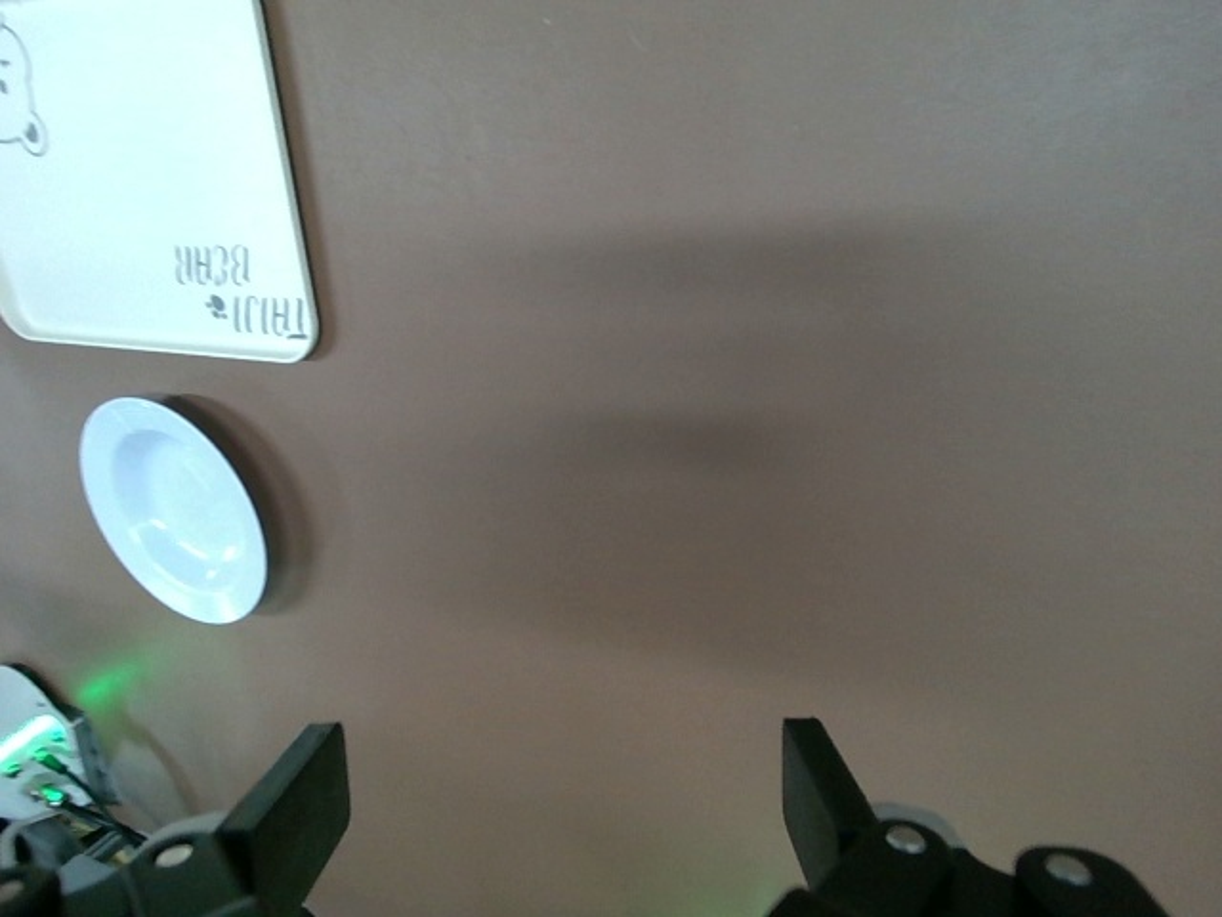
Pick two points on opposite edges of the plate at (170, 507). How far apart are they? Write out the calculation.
Physical span ~ 21.7 cm
Edge pixels: (103, 405), (243, 615)
Span in pixels = sqrt((243 - 103)**2 + (615 - 405)**2) = 252 px
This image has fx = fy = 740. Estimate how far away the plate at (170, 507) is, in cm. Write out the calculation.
Depth = focal length * physical span / span in pixels = 740 * 21.7 / 252 = 63.7 cm
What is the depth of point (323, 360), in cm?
56.0
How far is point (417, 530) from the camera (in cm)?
58.5
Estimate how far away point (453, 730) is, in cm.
65.8
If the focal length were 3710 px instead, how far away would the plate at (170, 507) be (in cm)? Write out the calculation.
Depth = focal length * physical span / span in pixels = 3710 * 21.7 / 252 = 319.5 cm
